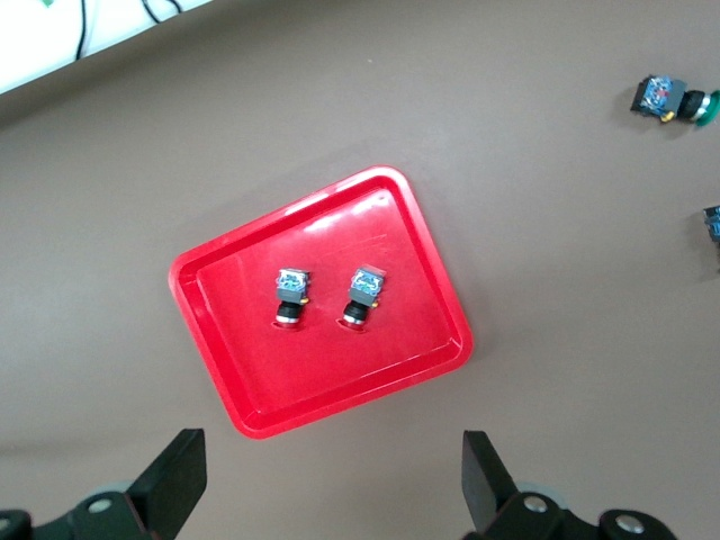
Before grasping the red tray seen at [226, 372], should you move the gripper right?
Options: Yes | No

No

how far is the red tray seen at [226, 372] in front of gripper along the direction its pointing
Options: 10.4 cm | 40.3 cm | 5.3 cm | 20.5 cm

40.3 cm

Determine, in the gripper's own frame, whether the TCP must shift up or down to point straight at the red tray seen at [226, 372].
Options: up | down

down

